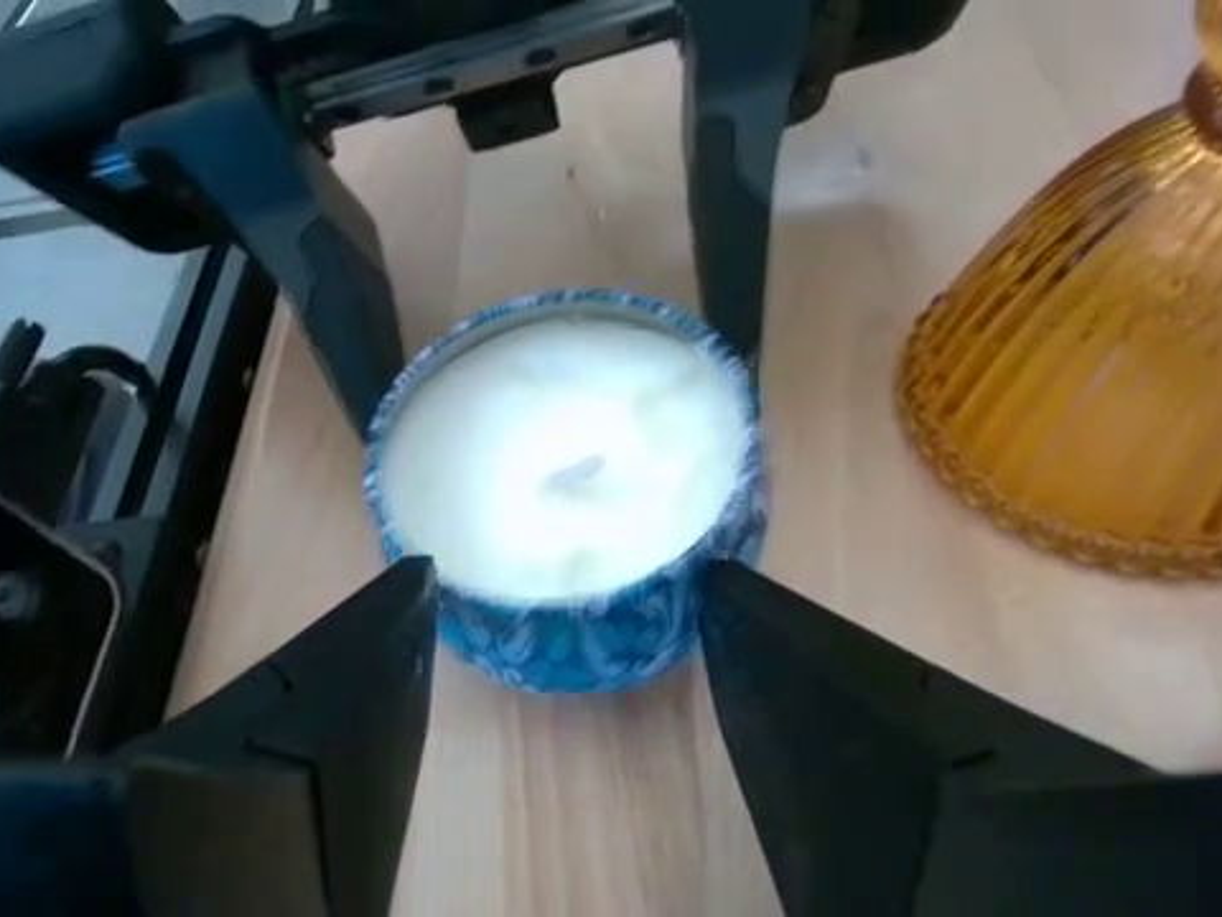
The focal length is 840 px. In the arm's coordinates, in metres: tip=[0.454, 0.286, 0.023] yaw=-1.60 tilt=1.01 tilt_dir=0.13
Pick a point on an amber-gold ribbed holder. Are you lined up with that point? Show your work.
Amber-gold ribbed holder: pixel (1111, 360)
Where the gripper would land if it went straight down: (583, 599)
Gap right in the image ≈ 0.074 m
Gap up in the image ≈ 0.028 m
Image right, in the arm's axes = (cos(yaw), sin(yaw)) = (cos(-1.60), sin(-1.60)) = (-0.029, -1.000)
Image up, in the arm's axes = (-sin(yaw), cos(yaw)) = (1.000, -0.029)
Move = gap right × image right + gap up × image up = 0.074 × (-0.029, -1.000) + 0.028 × (1.000, -0.029) = (0.026, -0.075) m
Target = tip + move = (0.454, 0.286) + (0.026, -0.075) = (0.480, 0.211) m
Distance to move = √(0.026² + (-0.075)²) = 0.079 m
Lined up (within 0.02 m)? 0.079 ≥ 0.02, so no
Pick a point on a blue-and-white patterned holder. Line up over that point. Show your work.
Blue-and-white patterned holder: pixel (596, 640)
Where the gripper would land if it went straight down: (583, 599)
Gap right in the image ≈ 0.001 m
Gap up in the image ≈ -0.005 m
Image right, in the arm's axes = (cos(yaw), sin(yaw)) = (cos(-1.60), sin(-1.60)) = (-0.029, -1.000)
Image up, in the arm's axes = (-sin(yaw), cos(yaw)) = (1.000, -0.029)
Move = gap right × image right + gap up × image up = 0.001 × (-0.029, -1.000) + (-0.005) × (1.000, -0.029) = (-0.005, -0.001) m
Target = tip + move = (0.454, 0.286) + (-0.005, -0.001) = (0.449, 0.285) m
Distance to move = √((-0.005)² + (-0.001)²) = 0.005 m
Lined up before the move (within 0.02 m)? 0.005 < 0.02, so yes
